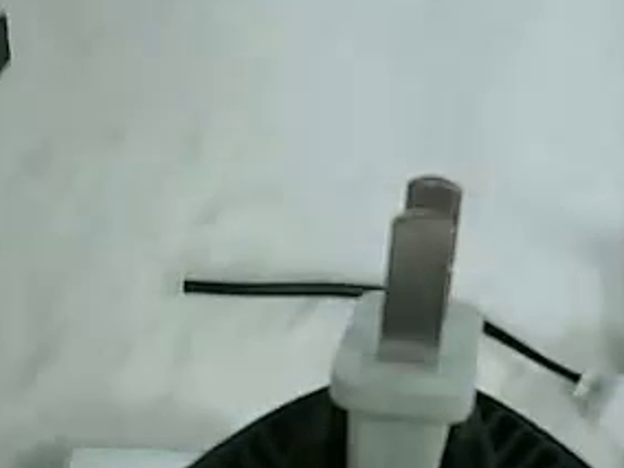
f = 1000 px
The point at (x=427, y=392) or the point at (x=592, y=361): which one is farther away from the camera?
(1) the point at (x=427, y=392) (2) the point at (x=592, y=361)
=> (2)
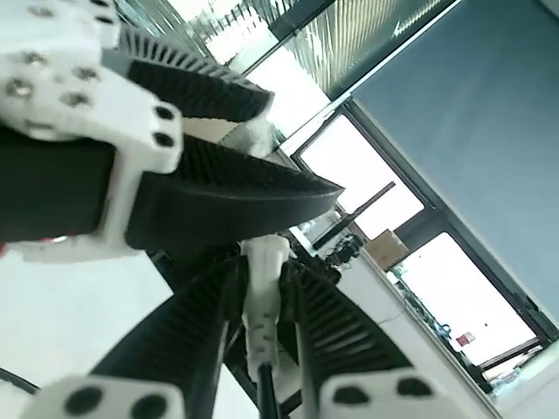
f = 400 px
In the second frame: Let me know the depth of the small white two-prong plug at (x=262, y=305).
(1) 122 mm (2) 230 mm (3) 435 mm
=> (1)
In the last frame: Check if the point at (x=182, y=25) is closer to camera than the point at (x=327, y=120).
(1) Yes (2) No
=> (1)
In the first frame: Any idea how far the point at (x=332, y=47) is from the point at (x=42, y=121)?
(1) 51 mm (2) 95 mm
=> (2)
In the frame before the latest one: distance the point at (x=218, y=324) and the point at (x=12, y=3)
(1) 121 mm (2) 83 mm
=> (1)
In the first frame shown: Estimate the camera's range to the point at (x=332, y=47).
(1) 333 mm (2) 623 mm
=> (1)
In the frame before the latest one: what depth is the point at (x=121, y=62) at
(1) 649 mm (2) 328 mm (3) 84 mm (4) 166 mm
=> (2)
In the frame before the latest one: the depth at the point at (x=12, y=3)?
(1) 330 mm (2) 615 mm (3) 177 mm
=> (1)
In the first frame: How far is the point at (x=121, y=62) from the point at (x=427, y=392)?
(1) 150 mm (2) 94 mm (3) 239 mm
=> (3)
